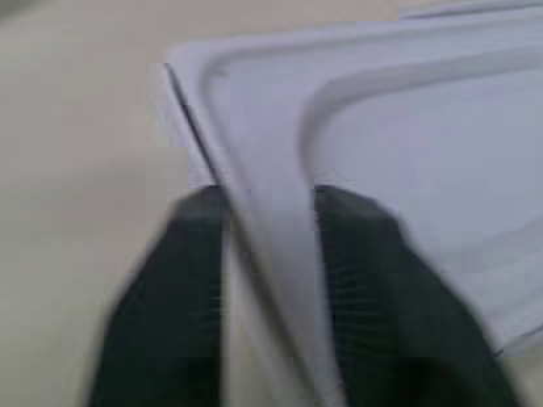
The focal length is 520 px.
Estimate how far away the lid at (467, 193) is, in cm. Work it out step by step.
Physical size ≈ 8.8 cm
Edges: (391, 23), (530, 331)
Size in pixels = √((530 − 391)² + (331 − 23)²) = 338 px
Depth = focal length × physical size / size in pixels = 520 × 8.8 / 338 = 13.5 cm
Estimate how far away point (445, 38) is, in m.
0.153
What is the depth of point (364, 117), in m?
0.133
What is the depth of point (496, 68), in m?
0.157
